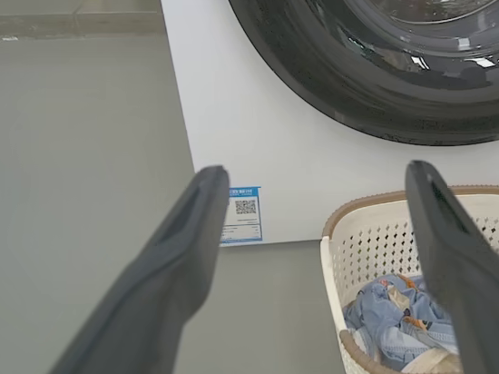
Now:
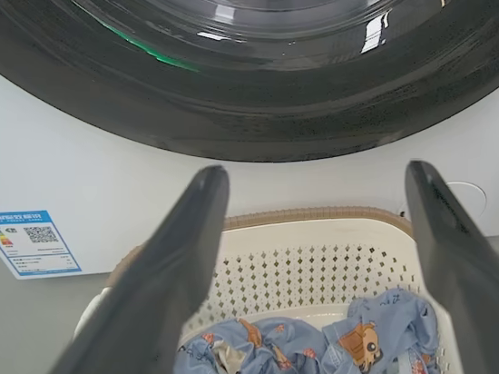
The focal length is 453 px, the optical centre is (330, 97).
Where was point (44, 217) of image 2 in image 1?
[254, 192]
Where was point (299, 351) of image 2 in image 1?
hidden
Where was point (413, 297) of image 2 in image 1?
out of view
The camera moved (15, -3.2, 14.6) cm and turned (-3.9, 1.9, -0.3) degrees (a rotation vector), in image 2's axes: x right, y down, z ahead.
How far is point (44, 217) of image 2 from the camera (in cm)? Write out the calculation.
Same point in image 1: (254, 192)
Lens distortion: small
Without the rotation = (254, 192) rotated by (3.9, -1.9, 0.3) degrees = (239, 160)
Disparity in x = 239 - 44 = 195 px
Pixels from centre = 239 - 330 = -91 px
Depth = (focal length × move right - pixels from centre × move ahead) / disparity = (453 × 15 - (-91) × 14.6) / 195 = (6795 - (-1328.6)) / 195 = 8123.6 / 195 = 41.7 cm
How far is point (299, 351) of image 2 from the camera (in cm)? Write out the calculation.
Same point in image 1: hidden, so can't triangulate
Depth by eye ≈ 38.9 cm
